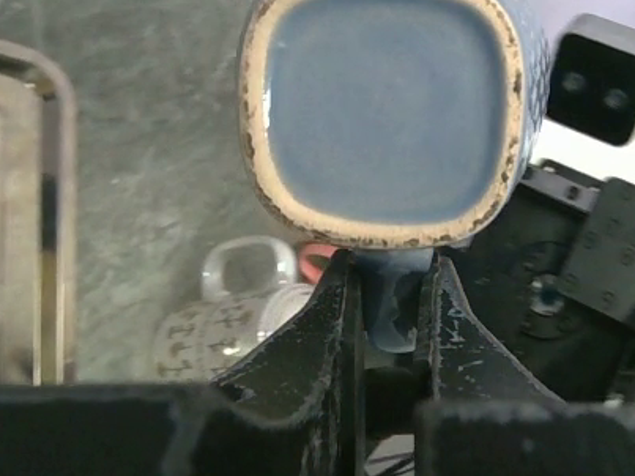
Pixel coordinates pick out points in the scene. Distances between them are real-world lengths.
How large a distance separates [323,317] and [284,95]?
0.03m

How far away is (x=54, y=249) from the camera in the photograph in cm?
48.5

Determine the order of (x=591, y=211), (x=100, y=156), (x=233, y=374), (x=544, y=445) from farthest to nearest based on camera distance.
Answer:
(x=100, y=156) → (x=591, y=211) → (x=233, y=374) → (x=544, y=445)

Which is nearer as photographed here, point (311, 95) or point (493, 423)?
point (493, 423)

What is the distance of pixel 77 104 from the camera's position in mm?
521

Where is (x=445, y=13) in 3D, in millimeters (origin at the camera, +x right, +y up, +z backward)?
(18, 32, -93)

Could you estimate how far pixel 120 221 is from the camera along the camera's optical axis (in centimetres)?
53.1

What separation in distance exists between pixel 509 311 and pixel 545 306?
0.045 feet

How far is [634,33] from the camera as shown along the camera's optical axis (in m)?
0.25

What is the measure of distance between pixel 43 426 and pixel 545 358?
0.24m

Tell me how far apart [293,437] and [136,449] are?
12 millimetres

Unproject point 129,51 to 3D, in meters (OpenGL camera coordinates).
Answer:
(-0.146, 0.149, -0.562)

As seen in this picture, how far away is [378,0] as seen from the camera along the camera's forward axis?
95 mm

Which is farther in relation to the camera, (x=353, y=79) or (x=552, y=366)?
(x=552, y=366)

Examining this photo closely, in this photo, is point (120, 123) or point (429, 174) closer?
point (429, 174)

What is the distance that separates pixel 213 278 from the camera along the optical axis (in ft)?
1.91

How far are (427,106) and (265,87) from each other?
2.4 centimetres

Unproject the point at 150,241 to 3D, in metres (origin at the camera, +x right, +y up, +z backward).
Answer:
(-0.124, -0.002, -0.549)

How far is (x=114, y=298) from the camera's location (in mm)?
517

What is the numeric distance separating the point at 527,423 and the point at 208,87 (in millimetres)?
611

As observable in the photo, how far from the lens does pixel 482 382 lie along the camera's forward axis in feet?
0.26

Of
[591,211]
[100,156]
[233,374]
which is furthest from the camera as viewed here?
[100,156]

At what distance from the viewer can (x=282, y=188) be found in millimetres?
106
